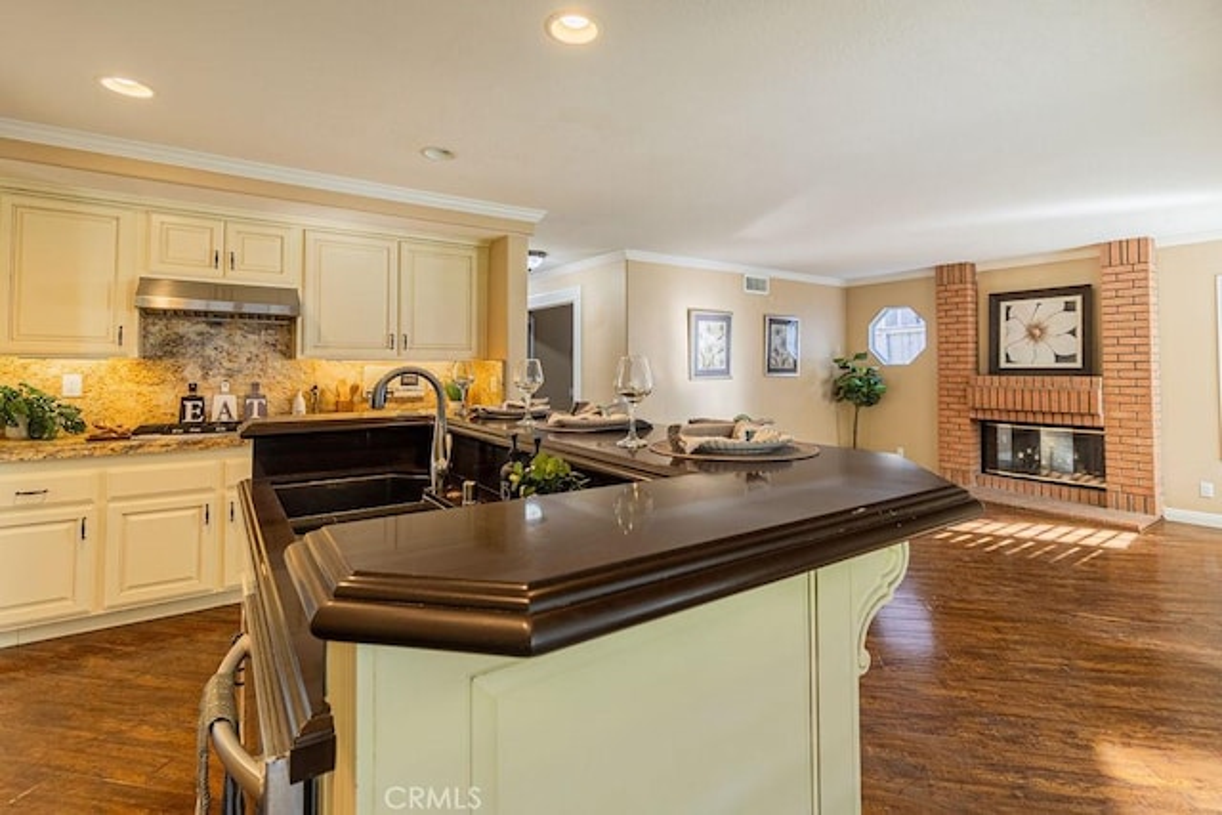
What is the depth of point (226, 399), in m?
3.63
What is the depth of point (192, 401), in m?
3.54
